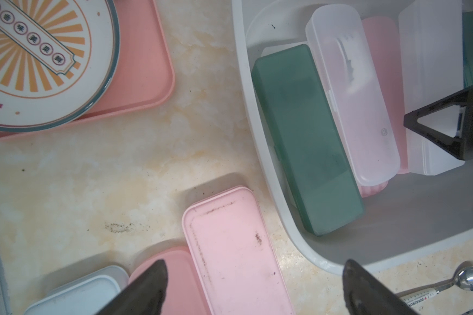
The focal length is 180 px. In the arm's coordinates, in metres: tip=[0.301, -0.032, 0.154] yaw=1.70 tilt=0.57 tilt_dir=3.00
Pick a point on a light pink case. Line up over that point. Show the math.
Light pink case: pixel (222, 223)
Where the gripper would land: (232, 216)
Offset right in the picture ≈ -0.012 m
Offset up in the picture ≈ -0.007 m
Picture right, in the arm's axes = (cos(yaw), sin(yaw)) = (cos(1.70), sin(1.70)) = (-0.129, 0.992)
Picture up, in the arm's axes = (-sin(yaw), cos(yaw)) = (-0.992, -0.129)
Move = offset right · picture right + offset up · picture up = -0.012 · (-0.129, 0.992) + (-0.007) · (-0.992, -0.129) = (0.008, -0.011) m
New position = tip + move = (0.301, -0.032) + (0.008, -0.011) = (0.309, -0.043) m
Distance to move = √(0.008² + (-0.011)²) = 0.014 m
Already lined up (within 0.02 m)? 0.014 < 0.02, so yes
